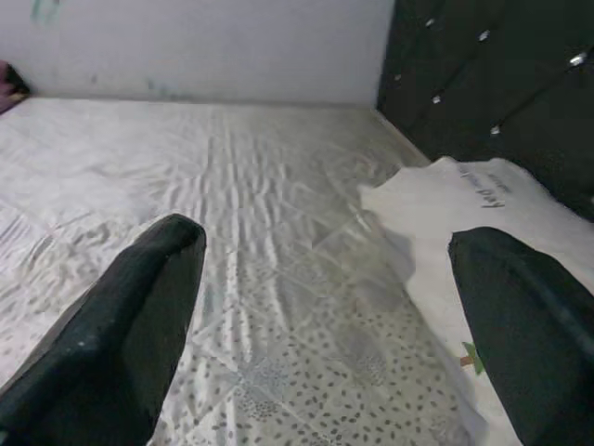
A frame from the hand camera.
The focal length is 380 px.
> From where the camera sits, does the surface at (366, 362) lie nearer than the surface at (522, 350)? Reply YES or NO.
NO.
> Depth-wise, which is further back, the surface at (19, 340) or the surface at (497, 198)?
The farther one is the surface at (497, 198).
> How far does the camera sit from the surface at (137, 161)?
I'd estimate 96.3 centimetres.
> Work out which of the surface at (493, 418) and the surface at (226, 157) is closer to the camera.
That would be the surface at (493, 418).
